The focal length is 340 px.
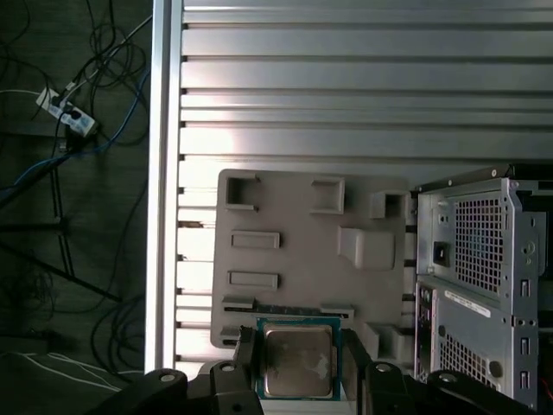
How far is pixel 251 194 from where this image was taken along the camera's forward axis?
1.300 feet

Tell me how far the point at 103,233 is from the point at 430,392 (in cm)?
134.0

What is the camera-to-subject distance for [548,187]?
0.23m

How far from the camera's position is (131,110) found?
4.113 ft

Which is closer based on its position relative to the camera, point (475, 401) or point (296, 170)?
point (475, 401)

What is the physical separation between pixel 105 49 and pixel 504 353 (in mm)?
1474

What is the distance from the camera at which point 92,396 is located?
1260mm

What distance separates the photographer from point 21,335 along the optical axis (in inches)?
48.92

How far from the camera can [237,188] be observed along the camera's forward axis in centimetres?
39.5

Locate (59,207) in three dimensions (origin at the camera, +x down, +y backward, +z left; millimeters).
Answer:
(-19, -1237, 794)

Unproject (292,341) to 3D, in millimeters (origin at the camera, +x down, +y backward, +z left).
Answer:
(57, -150, -7)

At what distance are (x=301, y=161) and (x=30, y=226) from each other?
1.11 meters

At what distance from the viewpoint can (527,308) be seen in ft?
0.73

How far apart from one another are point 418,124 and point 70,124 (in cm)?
125.2

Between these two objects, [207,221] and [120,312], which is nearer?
[207,221]

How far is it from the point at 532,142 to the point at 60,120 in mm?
1371

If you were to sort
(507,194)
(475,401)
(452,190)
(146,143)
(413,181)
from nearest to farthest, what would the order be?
(475,401), (507,194), (452,190), (413,181), (146,143)

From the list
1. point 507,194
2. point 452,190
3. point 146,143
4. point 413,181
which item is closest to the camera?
point 507,194

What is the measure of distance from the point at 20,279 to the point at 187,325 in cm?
121.7

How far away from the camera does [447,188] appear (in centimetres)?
31.8

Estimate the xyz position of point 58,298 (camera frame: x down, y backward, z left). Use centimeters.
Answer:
(32.2, -126.1, 81.4)

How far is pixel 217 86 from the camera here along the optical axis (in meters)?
0.41

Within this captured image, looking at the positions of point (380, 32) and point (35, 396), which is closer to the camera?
point (380, 32)
